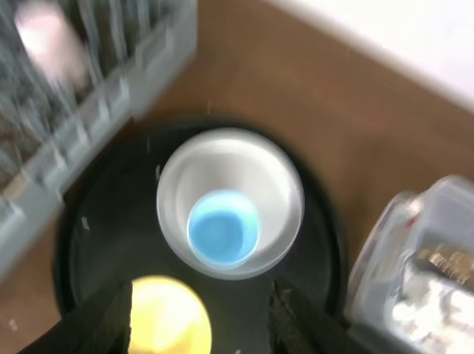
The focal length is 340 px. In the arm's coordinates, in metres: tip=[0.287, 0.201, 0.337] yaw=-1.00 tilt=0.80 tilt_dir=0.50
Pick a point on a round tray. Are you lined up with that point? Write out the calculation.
Round tray: at (113, 248)
Where the gripper would land if lowered vertically: (179, 295)
Gap right in the picture ≈ -0.084 m
Gap up in the picture ≈ 0.056 m
Picture right, in the arm's axes = (cos(yaw), sin(yaw)) = (cos(-1.00), sin(-1.00)) = (0.540, -0.841)
Picture up, in the arm's axes = (-sin(yaw), cos(yaw)) = (0.841, 0.540)
Move = gap right * picture right + gap up * picture up = -0.084 * (0.540, -0.841) + 0.056 * (0.841, 0.540) = (0.002, 0.101) m
Target = tip + move = (0.287, 0.201) + (0.002, 0.101) = (0.289, 0.302) m
Length of the move = sqrt(0.002^2 + 0.101^2) = 0.101 m
Lined up (within 0.02 m)? 0.101 >= 0.02, so no
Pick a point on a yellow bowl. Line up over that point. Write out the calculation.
Yellow bowl: at (171, 329)
Where the gripper would land if lowered vertically: (179, 295)
Gap right in the picture ≈ -0.007 m
Gap up in the picture ≈ -0.037 m
Picture right, in the arm's axes = (cos(yaw), sin(yaw)) = (cos(-1.00), sin(-1.00)) = (0.540, -0.841)
Picture up, in the arm's axes = (-sin(yaw), cos(yaw)) = (0.841, 0.540)
Move = gap right * picture right + gap up * picture up = -0.007 * (0.540, -0.841) + (-0.037) * (0.841, 0.540) = (-0.035, -0.014) m
Target = tip + move = (0.287, 0.201) + (-0.035, -0.014) = (0.252, 0.187) m
Length of the move = sqrt((-0.035)^2 + (-0.014)^2) = 0.038 m
Lined up before moving (within 0.02 m)? 0.038 >= 0.02, so no
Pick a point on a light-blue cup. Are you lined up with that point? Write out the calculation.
Light-blue cup: at (224, 220)
Where the gripper would land if lowered vertically: (179, 295)
Gap right in the picture ≈ 0.057 m
Gap up in the picture ≈ 0.093 m
Picture right, in the arm's axes = (cos(yaw), sin(yaw)) = (cos(-1.00), sin(-1.00)) = (0.540, -0.841)
Picture up, in the arm's axes = (-sin(yaw), cos(yaw)) = (0.841, 0.540)
Move = gap right * picture right + gap up * picture up = 0.057 * (0.540, -0.841) + 0.093 * (0.841, 0.540) = (0.109, 0.002) m
Target = tip + move = (0.287, 0.201) + (0.109, 0.002) = (0.396, 0.203) m
Length of the move = sqrt(0.109^2 + 0.002^2) = 0.109 m
Lined up (within 0.02 m)? 0.109 >= 0.02, so no
